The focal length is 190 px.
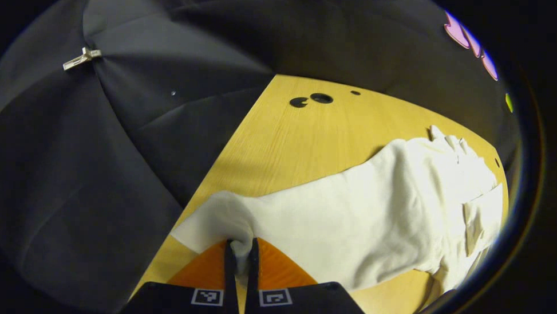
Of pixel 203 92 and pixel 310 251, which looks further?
pixel 203 92

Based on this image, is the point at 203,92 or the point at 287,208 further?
the point at 203,92

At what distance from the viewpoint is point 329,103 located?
40.9cm

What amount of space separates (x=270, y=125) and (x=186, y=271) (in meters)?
0.311

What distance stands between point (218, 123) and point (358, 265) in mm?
538

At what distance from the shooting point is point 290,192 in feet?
0.688

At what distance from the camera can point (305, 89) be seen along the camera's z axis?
0.465m

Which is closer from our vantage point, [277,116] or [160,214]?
[277,116]

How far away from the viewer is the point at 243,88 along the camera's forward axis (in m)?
0.525

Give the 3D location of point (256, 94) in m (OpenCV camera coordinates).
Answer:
(-0.063, -0.226, 0.554)

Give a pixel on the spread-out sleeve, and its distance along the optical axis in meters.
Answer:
(336, 219), 0.187 meters

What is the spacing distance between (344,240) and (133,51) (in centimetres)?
60.4

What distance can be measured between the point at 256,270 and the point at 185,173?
521mm

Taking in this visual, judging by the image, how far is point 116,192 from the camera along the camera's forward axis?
33.3 centimetres

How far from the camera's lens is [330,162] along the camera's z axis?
27.7cm

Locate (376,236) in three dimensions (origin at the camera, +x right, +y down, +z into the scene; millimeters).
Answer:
(116, 98, 169)

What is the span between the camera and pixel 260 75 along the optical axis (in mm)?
514

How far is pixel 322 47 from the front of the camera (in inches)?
15.40
